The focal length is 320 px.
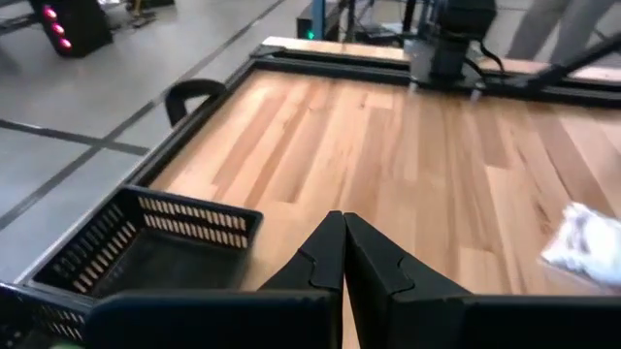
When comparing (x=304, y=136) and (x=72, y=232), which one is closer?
(x=72, y=232)

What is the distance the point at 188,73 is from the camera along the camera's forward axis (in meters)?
2.591

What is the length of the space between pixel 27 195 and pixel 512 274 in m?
2.037

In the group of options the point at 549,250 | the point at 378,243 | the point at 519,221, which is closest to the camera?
the point at 378,243

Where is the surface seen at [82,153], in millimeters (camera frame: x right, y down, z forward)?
(-1331, -137, 1804)

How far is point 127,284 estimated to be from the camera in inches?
11.43

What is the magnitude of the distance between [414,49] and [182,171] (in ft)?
1.656

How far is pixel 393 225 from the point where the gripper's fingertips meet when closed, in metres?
0.249

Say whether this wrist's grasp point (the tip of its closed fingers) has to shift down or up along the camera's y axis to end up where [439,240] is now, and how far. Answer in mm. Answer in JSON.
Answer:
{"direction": "down", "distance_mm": 48}

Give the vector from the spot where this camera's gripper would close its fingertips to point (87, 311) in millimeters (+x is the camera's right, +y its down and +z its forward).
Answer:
(-167, 75, 107)

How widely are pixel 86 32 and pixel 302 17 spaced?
2294mm

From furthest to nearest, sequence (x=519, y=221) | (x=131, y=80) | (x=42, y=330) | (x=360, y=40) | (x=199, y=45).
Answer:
(x=199, y=45), (x=131, y=80), (x=360, y=40), (x=519, y=221), (x=42, y=330)

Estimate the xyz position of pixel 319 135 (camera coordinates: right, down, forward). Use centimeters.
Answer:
(1.1, -6.3, 46.9)

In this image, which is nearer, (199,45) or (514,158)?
(514,158)

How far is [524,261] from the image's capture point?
0.309 metres

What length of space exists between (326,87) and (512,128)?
312 mm

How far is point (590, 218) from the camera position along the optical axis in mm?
320

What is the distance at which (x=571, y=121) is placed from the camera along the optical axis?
0.492 m

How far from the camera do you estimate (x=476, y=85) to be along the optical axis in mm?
540

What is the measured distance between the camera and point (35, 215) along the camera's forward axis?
1447 mm

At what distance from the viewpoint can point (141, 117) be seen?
209.4 cm

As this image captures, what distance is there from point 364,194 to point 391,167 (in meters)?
0.065

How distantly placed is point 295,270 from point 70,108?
9.129ft

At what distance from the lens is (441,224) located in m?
0.345

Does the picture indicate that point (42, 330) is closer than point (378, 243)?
No

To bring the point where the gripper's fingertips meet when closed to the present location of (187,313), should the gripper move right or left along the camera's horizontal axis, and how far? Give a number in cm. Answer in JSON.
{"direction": "left", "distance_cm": 2.4}

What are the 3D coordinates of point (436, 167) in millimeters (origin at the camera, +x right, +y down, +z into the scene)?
(163, -13, 414)
